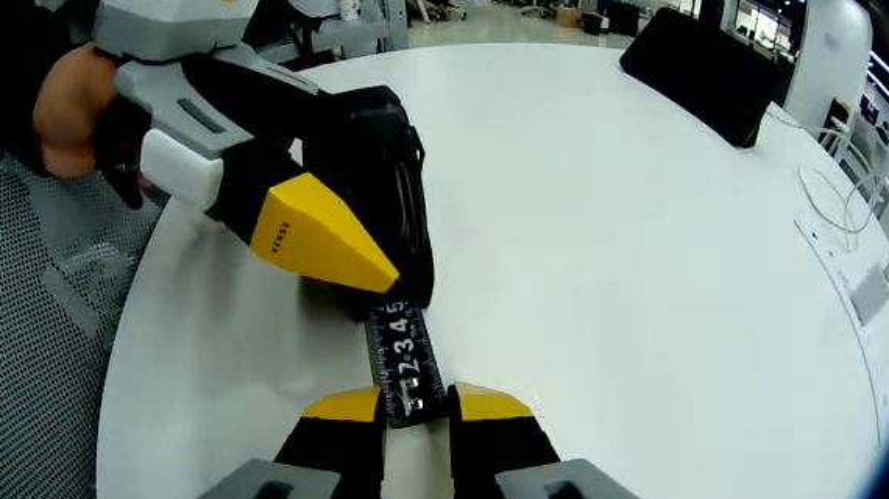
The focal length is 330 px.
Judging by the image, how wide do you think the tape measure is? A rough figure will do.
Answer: Probably around 1 inch.
